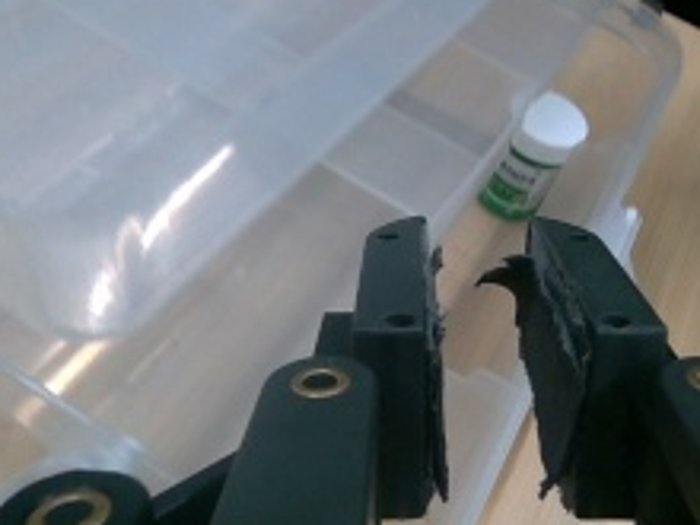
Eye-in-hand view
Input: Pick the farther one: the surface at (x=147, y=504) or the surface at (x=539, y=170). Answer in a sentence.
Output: The surface at (x=539, y=170), it's more distant.
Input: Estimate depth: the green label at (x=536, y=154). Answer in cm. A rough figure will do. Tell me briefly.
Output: Roughly 32 cm from the viewpoint.
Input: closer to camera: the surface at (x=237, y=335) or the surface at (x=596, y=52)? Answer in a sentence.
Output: The closer one is the surface at (x=237, y=335).
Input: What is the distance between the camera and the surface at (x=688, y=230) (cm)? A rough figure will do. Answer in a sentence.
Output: I'd say 37 cm.
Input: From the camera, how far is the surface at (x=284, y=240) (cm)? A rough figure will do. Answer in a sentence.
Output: I'd say 32 cm.
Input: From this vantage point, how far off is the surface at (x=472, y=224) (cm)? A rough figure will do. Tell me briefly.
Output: Roughly 35 cm.
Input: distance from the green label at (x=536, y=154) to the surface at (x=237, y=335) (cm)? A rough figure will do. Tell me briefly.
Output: Best guess: 16 cm.
